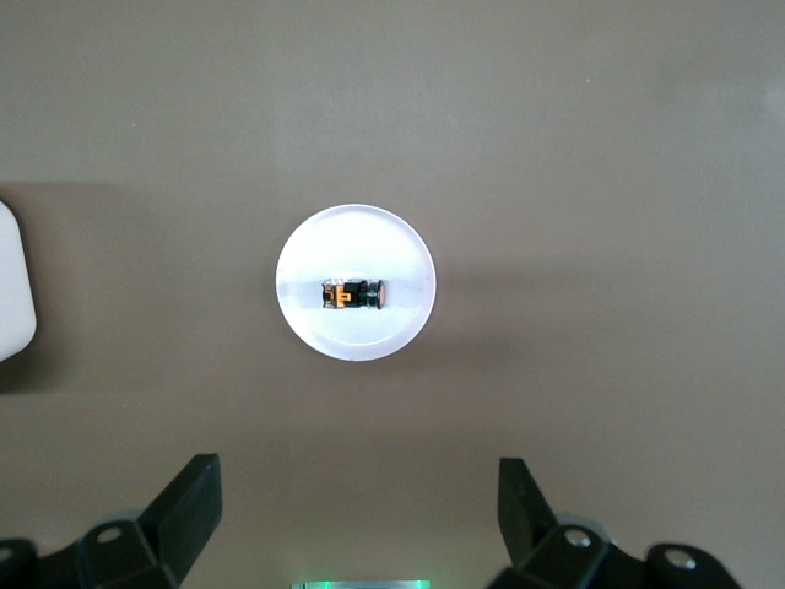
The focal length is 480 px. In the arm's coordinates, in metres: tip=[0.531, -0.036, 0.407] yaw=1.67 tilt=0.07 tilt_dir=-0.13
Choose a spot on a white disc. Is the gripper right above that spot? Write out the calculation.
White disc: at (363, 242)
Spot straight below the gripper: (388, 284)
Error right in the picture ≈ -0.027 m
Error up in the picture ≈ 0.050 m
Picture right, in the arm's axes = (cos(yaw), sin(yaw)) = (cos(1.67), sin(1.67)) = (-0.099, 0.995)
Picture up, in the arm's axes = (-sin(yaw), cos(yaw)) = (-0.995, -0.099)
Move = error right × picture right + error up × picture up = -0.027 × (-0.099, 0.995) + 0.050 × (-0.995, -0.099) = (-0.047, -0.032) m
Target = tip + move = (0.531, -0.036) + (-0.047, -0.032) = (0.484, -0.068) m
Length of the move = √((-0.047)² + (-0.032)²) = 0.057 m
Lined up (within 0.02 m)? 0.057 ≥ 0.02, so no
